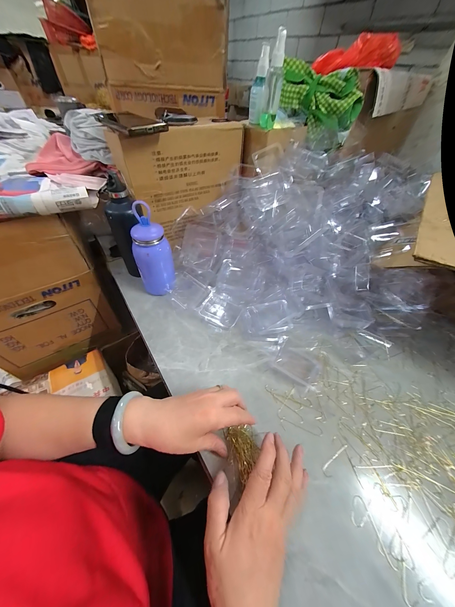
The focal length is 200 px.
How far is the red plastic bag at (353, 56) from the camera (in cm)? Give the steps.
Endpoints: (313, 62), (400, 54)
Physical size ≈ 22.2 cm
Apparent size = √((400 − 313)² + (62 − 54)²) = 87 px
Depth = focal length × physical size / apparent size = 200 × 22.2 / 87 = 51.0 cm
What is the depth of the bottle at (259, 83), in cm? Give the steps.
Endpoints: (265, 42), (252, 124)
Physical size ≈ 17.8 cm
Apparent size = √((265 − 252)² + (124 − 42)²) = 83 px
Depth = focal length × physical size / apparent size = 200 × 17.8 / 83 = 42.9 cm
